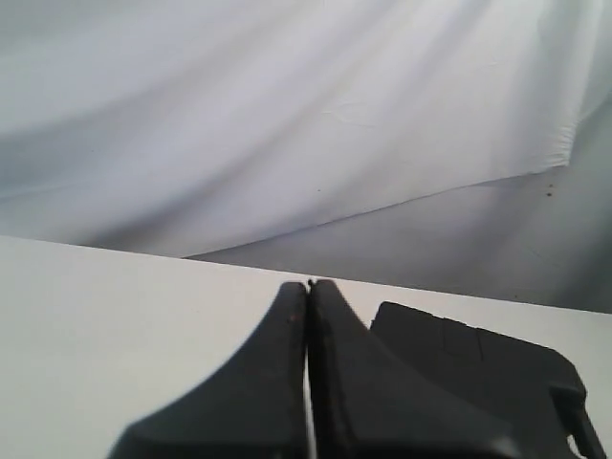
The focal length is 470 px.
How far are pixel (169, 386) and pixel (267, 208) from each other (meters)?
about 0.545m
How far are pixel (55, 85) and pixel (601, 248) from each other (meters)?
about 1.159m
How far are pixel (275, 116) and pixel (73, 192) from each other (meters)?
about 0.411m
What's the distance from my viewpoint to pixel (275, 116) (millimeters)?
about 897mm
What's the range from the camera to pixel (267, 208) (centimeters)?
about 95.8cm
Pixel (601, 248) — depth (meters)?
about 1.053m
